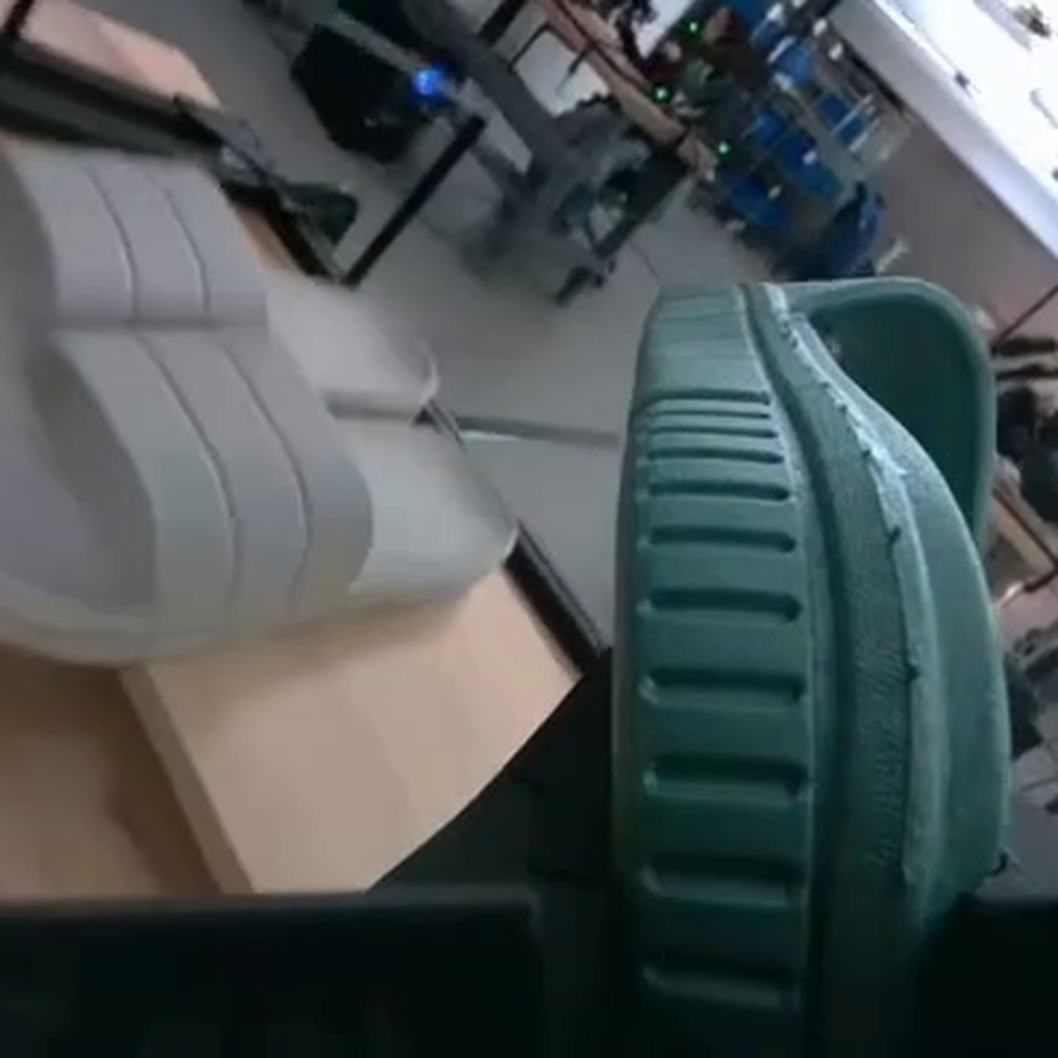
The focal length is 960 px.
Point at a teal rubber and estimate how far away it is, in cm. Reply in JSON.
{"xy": [809, 733], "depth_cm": 6.3}
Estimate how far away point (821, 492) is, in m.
0.075
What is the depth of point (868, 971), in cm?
6.0
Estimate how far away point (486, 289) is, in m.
3.470
